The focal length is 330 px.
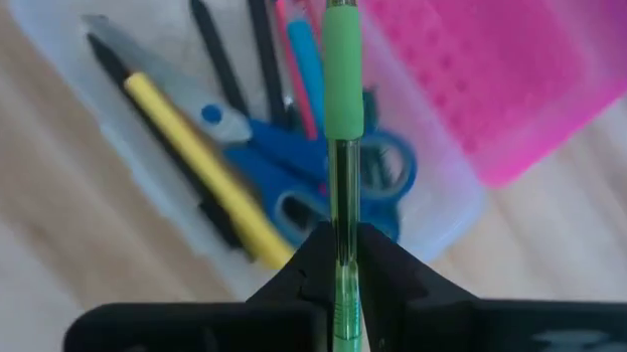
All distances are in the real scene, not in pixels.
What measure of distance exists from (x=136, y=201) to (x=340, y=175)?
0.444ft

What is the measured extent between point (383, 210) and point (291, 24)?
109 mm

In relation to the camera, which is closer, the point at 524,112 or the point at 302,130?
the point at 302,130

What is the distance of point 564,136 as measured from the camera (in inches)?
7.64

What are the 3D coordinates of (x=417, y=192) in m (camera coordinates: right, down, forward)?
(0.063, 0.010, 0.202)

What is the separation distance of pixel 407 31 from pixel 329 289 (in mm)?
187

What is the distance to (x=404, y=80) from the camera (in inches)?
7.76

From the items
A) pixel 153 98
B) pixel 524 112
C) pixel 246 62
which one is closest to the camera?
pixel 153 98

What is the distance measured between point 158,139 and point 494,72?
20.9 centimetres

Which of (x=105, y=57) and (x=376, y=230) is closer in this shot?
(x=376, y=230)

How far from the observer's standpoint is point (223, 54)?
0.581 feet

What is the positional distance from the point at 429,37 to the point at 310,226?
0.14 meters

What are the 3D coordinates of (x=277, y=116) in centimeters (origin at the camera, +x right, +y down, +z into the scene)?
(-2.0, -3.3, 17.9)

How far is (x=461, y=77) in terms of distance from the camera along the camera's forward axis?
8.26 inches

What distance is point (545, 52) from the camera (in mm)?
219

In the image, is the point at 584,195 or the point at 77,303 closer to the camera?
the point at 77,303

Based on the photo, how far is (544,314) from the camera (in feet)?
0.12

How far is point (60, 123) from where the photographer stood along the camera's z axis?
0.17 meters

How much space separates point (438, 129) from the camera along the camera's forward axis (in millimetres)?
193

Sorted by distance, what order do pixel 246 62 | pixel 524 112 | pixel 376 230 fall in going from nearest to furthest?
pixel 376 230 → pixel 246 62 → pixel 524 112

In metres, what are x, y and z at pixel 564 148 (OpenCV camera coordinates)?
(0.175, -0.019, 0.229)

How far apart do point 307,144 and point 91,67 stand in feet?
0.41

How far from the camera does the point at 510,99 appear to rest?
0.22 m
